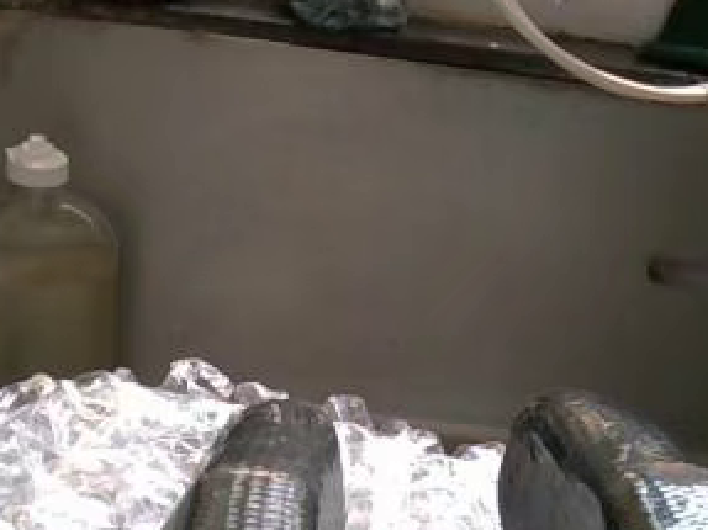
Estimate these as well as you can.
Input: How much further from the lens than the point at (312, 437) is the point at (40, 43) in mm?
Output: About 439 mm.
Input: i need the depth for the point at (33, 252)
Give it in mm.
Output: About 500 mm.
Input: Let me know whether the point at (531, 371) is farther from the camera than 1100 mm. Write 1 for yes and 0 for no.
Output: 0
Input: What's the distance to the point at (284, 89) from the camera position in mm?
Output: About 530 mm.
